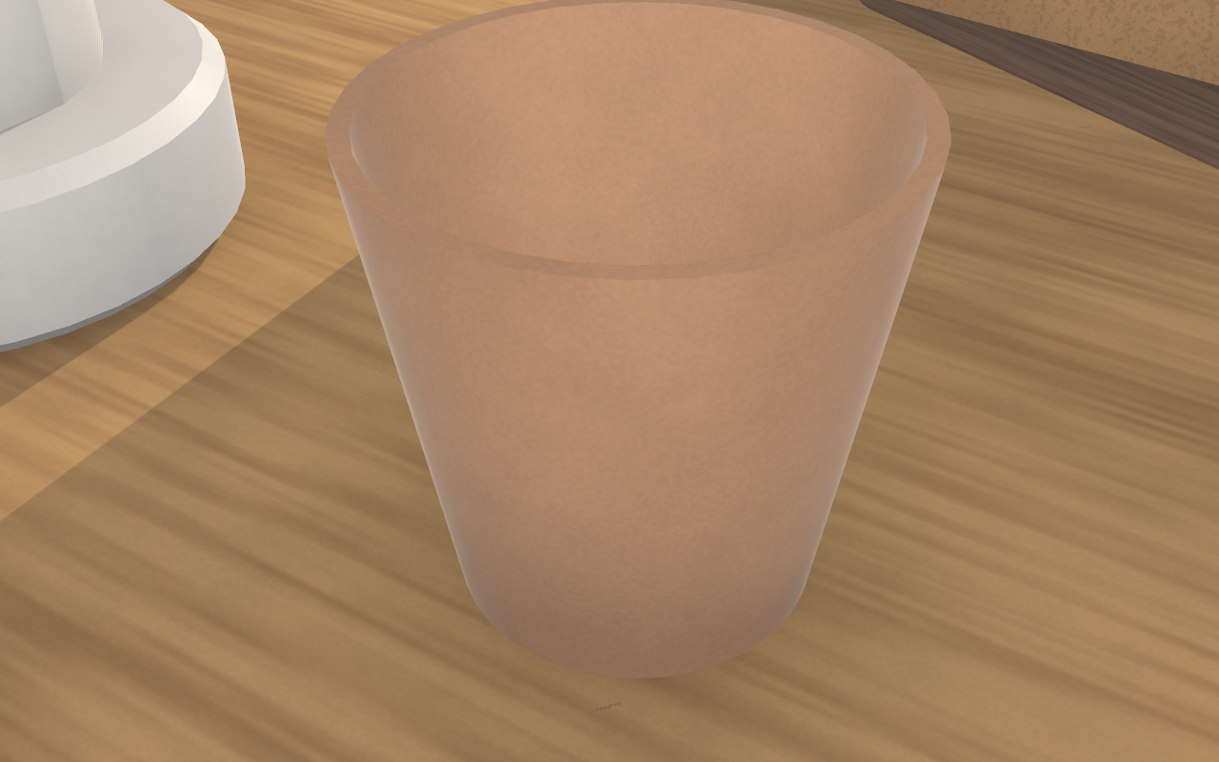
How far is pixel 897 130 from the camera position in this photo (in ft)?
0.637

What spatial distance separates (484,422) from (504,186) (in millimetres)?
56

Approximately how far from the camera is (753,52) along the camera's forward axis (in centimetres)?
21.4

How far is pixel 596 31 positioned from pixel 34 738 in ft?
0.429

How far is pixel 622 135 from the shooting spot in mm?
225

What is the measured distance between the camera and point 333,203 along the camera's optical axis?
1.055 ft

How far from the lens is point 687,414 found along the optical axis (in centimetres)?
17.0

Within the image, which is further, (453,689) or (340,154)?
(453,689)

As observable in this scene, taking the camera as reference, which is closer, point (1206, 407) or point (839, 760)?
point (839, 760)

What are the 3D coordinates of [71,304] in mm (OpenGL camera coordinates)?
(-103, 15, -275)

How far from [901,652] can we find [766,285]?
80 millimetres

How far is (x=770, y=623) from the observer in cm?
21.3

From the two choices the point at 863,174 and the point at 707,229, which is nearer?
the point at 863,174

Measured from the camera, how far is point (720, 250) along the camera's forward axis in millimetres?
230

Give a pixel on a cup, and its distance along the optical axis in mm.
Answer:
[637, 389], 166 mm

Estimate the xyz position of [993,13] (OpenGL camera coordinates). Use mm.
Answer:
(106, 101, -394)

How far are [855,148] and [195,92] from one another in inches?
5.87

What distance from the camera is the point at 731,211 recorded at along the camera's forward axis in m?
0.226
